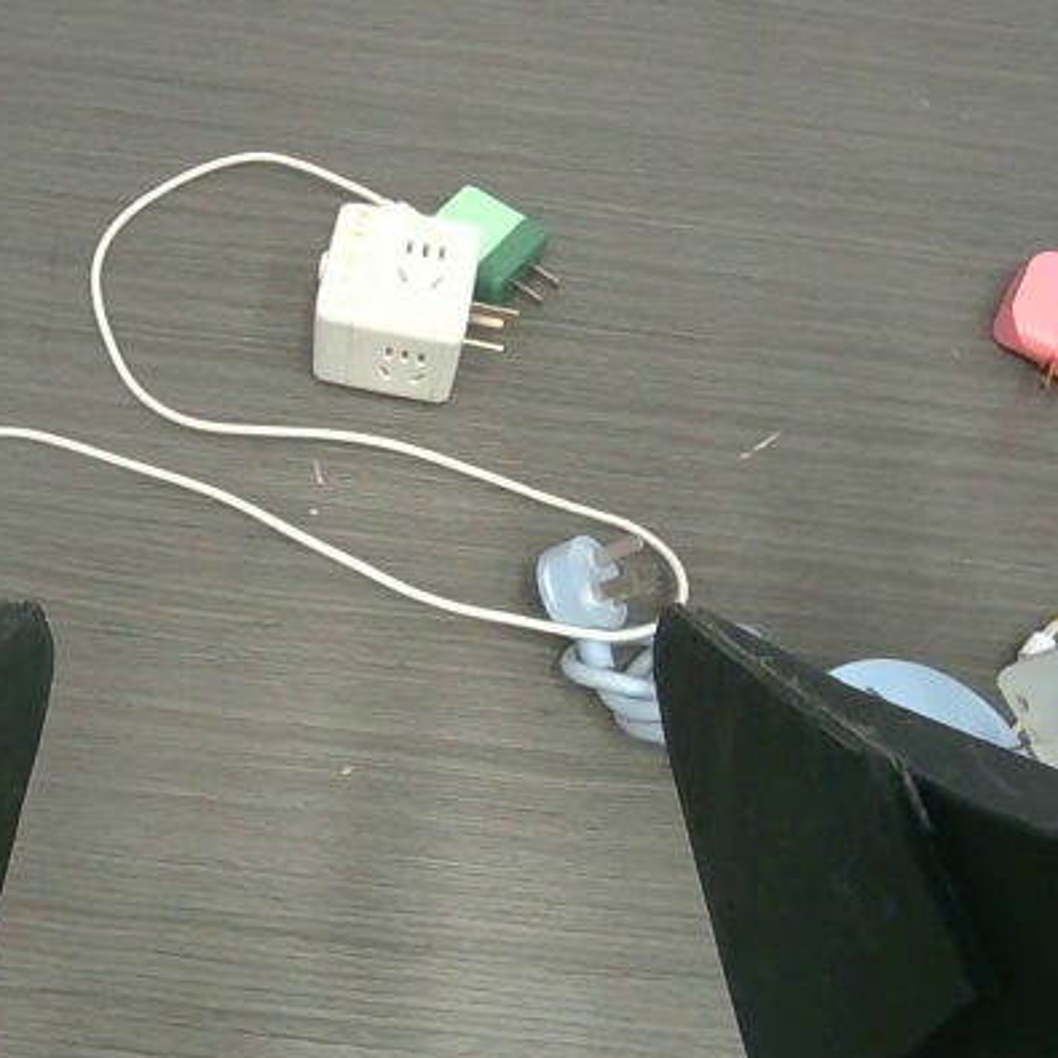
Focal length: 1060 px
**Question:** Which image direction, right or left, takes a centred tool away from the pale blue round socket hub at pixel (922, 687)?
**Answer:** Left.

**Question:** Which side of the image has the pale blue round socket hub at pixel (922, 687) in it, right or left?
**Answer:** Right.

